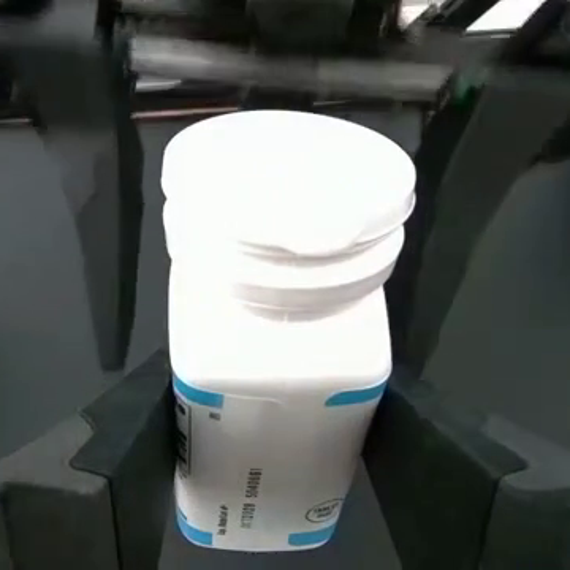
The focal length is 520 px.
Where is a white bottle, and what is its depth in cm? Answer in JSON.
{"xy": [287, 182], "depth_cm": 7.4}
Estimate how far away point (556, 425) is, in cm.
23.2
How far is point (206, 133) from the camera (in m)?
0.082
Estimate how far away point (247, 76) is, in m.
0.133
